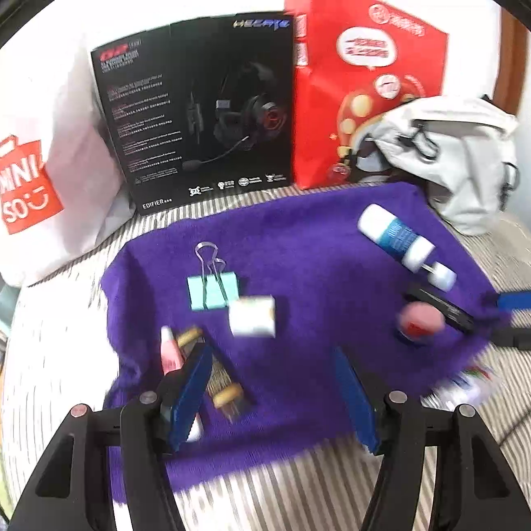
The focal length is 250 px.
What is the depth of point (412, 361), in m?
0.177
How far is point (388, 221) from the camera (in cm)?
22.6
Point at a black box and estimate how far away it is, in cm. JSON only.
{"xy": [196, 98], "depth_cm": 20.1}
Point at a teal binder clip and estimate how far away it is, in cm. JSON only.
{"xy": [214, 290], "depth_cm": 20.5}
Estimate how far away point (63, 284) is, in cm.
23.6
